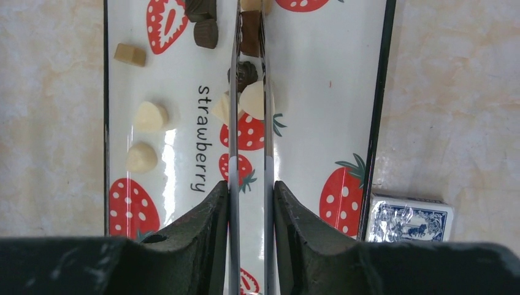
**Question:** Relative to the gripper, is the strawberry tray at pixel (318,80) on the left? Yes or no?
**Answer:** no

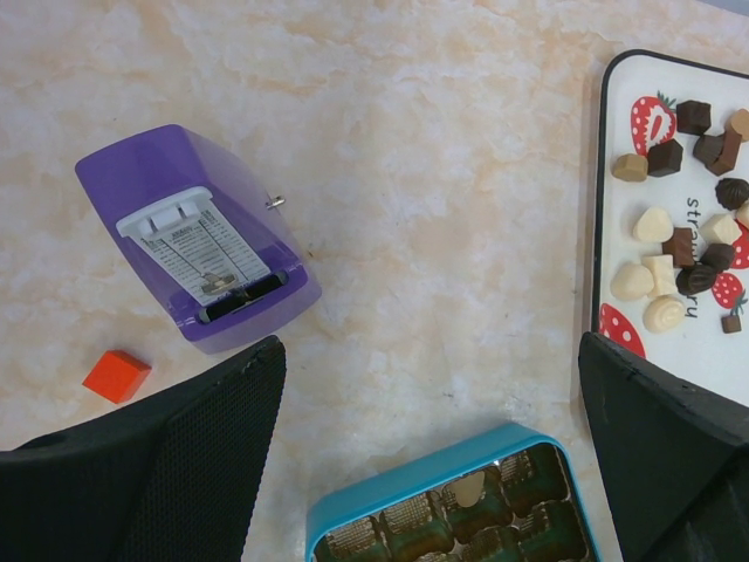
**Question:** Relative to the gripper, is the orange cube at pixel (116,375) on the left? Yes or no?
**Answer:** yes

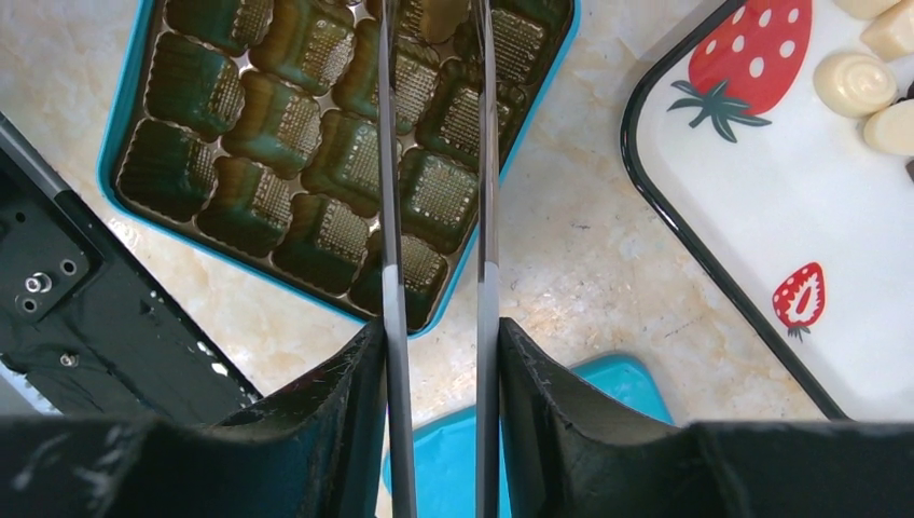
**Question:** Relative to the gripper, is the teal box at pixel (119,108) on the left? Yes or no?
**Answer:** yes

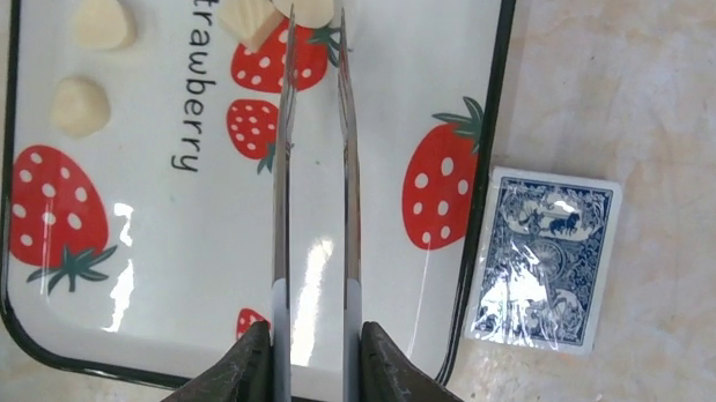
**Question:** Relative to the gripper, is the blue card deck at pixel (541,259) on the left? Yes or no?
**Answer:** no

